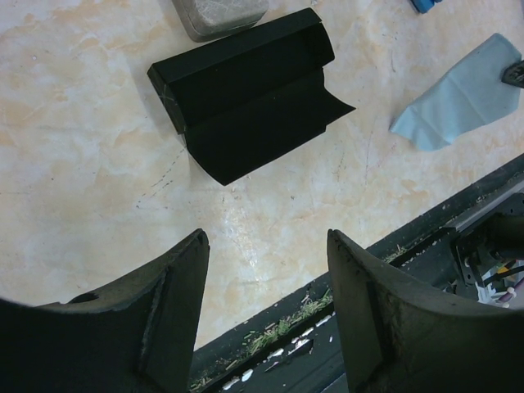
How far do I shift left or right to line up with the light-blue cloth near (470, 97)? I need it in centimetres. Roughly is fine. Reply in plain English. Answer: 20 centimeters to the right or so.
how far forward along the approach axis is the light-blue cloth near (470, 97) relative to the finger tips
I need it in centimetres. Roughly is fine. Reply in plain English. Answer: That'd be 20 centimeters.
